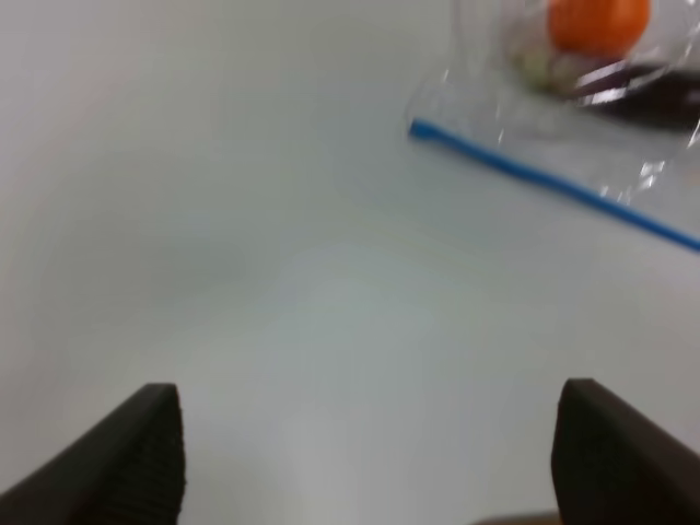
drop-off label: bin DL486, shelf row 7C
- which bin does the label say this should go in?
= bin DL486
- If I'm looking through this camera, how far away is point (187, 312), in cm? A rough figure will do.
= 41
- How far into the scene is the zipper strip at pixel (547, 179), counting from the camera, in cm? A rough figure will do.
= 45
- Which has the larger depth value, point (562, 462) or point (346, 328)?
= point (346, 328)
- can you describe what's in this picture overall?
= it's a blurry view of a pale, mostly bare surface with a clear plastic bag at the top right. the bag has a blue strip along its edge and something orange and something dark inside. two dark gripper fingers poke in from the bottom corners.
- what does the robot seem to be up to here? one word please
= bagging
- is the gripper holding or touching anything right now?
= it doesn't look like it's holding anything, the space between the dark fingers is empty.
